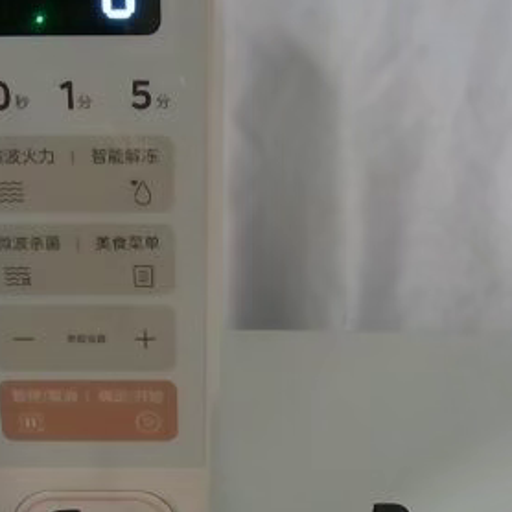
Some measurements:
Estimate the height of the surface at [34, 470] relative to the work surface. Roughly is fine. Its height is 7 centimetres.
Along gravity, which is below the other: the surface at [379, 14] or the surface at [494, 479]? The surface at [494, 479] is lower.
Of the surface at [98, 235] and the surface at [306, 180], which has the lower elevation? It's the surface at [306, 180].
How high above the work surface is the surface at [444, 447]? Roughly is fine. Its height is 0 centimetres.
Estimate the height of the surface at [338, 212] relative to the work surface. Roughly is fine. It's 6 centimetres up.
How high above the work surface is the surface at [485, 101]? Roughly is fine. Its height is 15 centimetres.
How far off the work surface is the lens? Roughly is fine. The camera is at 22 centimetres.
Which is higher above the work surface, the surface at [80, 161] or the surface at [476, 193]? The surface at [80, 161] is higher.
